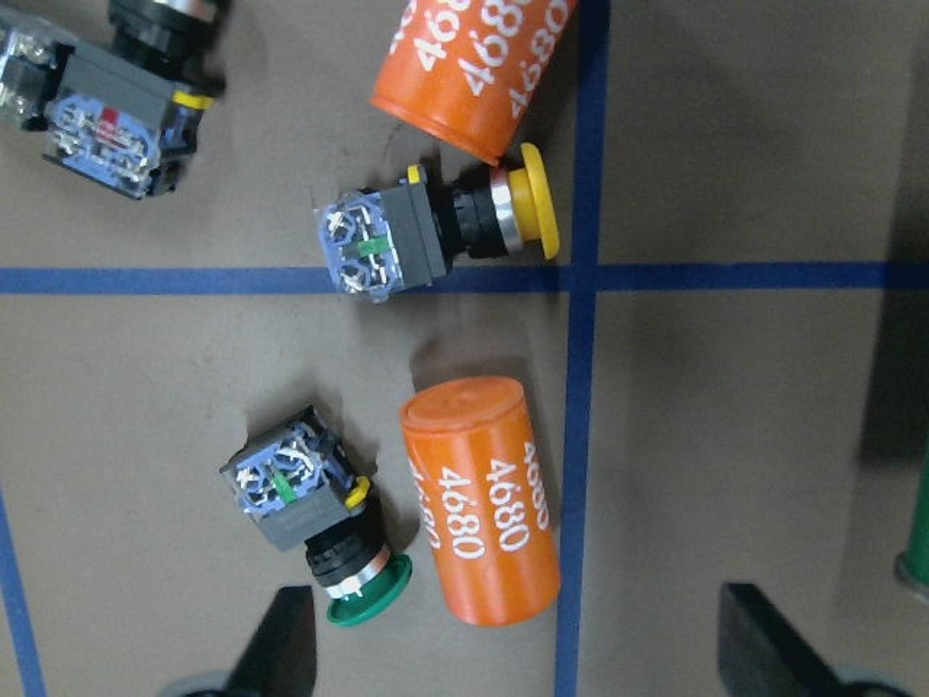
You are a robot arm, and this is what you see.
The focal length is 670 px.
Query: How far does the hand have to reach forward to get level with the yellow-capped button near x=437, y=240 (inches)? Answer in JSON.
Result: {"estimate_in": 3.0}
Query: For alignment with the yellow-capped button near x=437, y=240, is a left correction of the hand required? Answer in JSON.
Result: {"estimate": true}
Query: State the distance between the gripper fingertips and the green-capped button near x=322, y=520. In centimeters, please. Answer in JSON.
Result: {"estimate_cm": 11.3}
